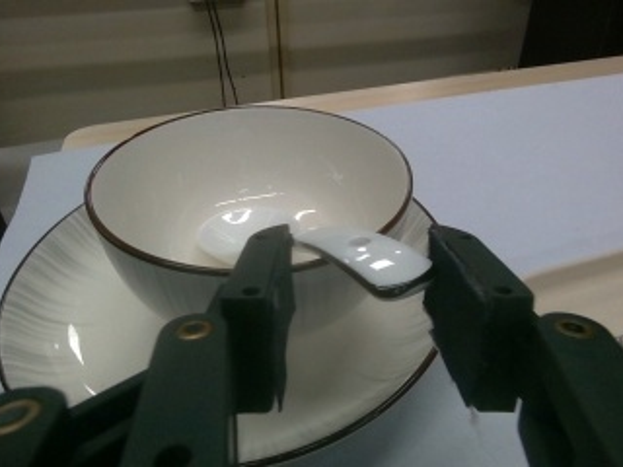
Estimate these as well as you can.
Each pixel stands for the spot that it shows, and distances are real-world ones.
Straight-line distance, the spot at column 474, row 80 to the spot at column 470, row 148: 0.22 m.
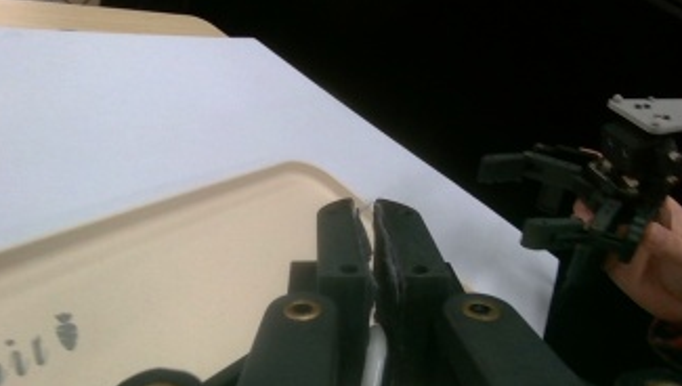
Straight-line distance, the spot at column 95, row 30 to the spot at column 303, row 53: 0.90 m.
